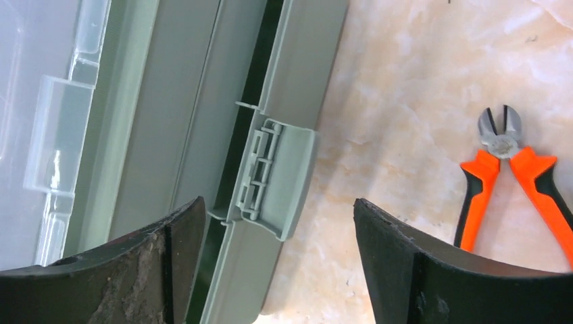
What's the depth of pixel [224, 310] in this frame?
(A) 0.285 m
(B) 0.071 m
(C) 0.036 m
(D) 0.142 m
A

Tell me whether pixel [544, 196] is closer to the camera than pixel [292, 257].
(A) No
(B) Yes
B

From this vantage point, how far off is pixel [482, 97]?
(A) 0.417 m
(B) 0.077 m
(C) 0.238 m
(D) 0.135 m
C

Length of the straight line joining pixel [493, 144] and pixel [268, 148]?
(A) 0.170 m
(B) 0.285 m
A

Depth of pixel [443, 25] from the viewer?
(A) 0.030 m
(B) 0.062 m
(C) 0.126 m
(D) 0.258 m
D

Roughly how far is pixel [482, 97] from pixel [292, 257] in the actual scene?
(A) 0.137 m
(B) 0.042 m
(C) 0.247 m
(D) 0.076 m
C

